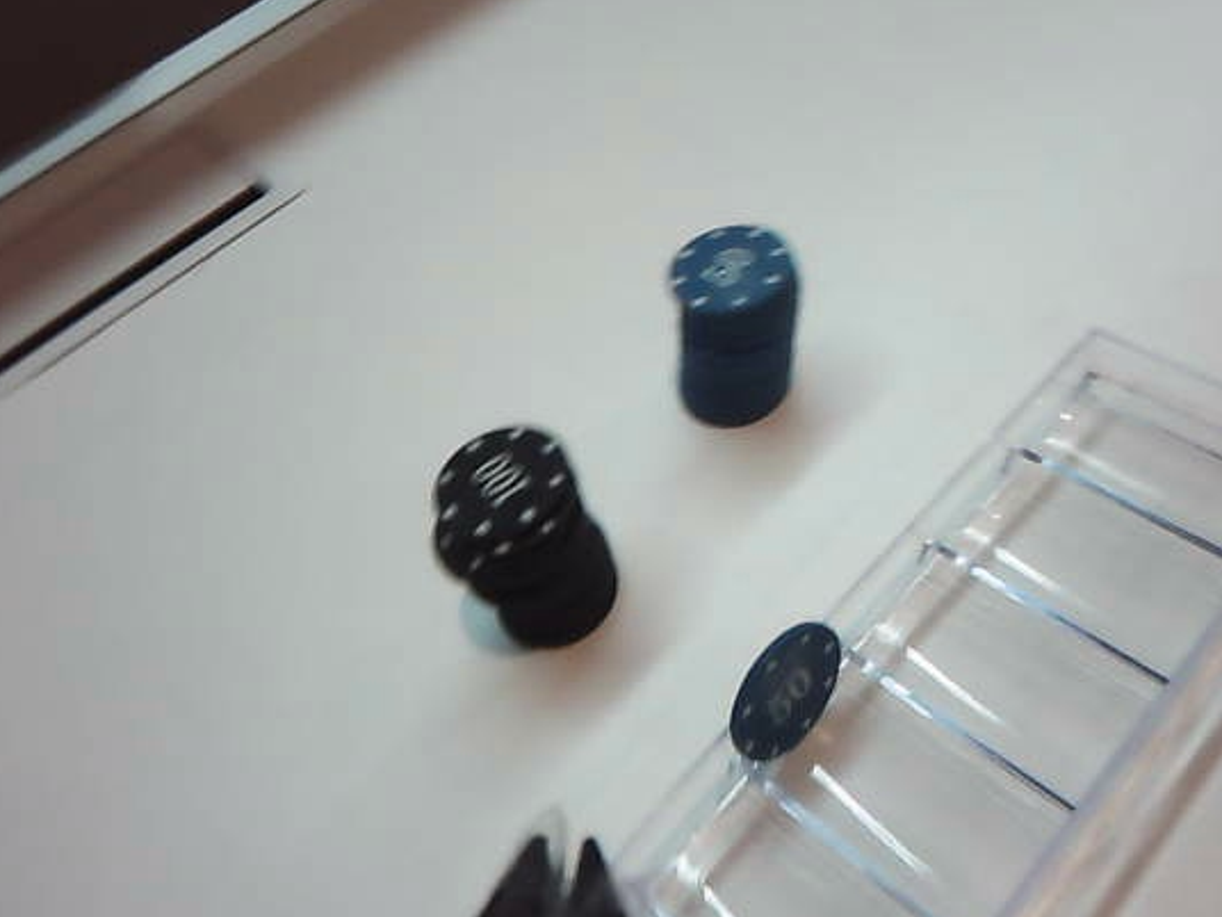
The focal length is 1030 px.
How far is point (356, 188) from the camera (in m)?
0.48
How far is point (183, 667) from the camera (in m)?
0.33
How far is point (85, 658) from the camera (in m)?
0.34
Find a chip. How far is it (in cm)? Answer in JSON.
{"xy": [787, 692], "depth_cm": 25.7}
